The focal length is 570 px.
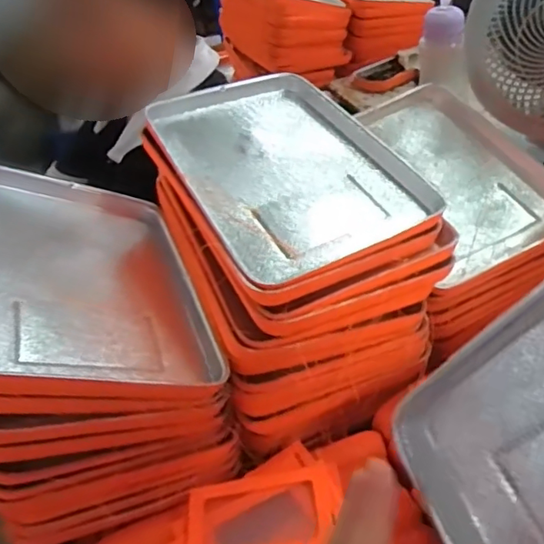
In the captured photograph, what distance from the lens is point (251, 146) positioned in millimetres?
540

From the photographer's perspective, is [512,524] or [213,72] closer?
[512,524]

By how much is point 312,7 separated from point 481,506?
91.7 cm

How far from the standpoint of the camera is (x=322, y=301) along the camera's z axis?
1.394 ft

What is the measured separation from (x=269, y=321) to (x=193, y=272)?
4.59 inches

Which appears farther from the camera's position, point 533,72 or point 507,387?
point 533,72

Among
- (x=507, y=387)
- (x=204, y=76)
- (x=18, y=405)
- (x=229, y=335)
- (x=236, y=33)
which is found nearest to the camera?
(x=507, y=387)

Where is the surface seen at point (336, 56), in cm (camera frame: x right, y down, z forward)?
(13.3, -44.4, 110.6)

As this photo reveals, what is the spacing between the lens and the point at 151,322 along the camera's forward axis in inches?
18.34

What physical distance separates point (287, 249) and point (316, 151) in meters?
0.135

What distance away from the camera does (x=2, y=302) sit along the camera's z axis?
16.25 inches

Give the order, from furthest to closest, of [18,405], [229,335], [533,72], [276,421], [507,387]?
[533,72] → [276,421] → [229,335] → [18,405] → [507,387]

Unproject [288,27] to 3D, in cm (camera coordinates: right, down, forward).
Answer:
(3.1, -45.4, 99.2)

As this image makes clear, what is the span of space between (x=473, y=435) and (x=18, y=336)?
29.0 centimetres

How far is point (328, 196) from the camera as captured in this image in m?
0.499

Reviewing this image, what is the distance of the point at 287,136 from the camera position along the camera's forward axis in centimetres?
55.5

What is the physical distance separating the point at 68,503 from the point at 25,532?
0.033 m

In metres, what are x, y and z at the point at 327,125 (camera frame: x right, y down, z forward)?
(0.057, -0.151, 0.562)

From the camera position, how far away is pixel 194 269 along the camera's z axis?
0.501m

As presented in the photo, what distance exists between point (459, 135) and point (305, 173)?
8.70 inches

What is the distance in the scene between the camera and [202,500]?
1.511ft

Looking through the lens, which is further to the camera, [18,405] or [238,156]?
[238,156]

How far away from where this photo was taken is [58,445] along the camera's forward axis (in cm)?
40.5
